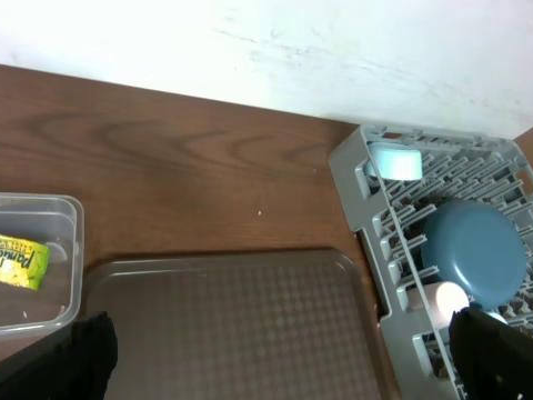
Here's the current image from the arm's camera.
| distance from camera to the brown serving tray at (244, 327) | 48.8 cm |
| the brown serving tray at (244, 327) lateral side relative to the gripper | left |
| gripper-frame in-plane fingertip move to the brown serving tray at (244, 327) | left by 4.8 cm, down by 29.6 cm |
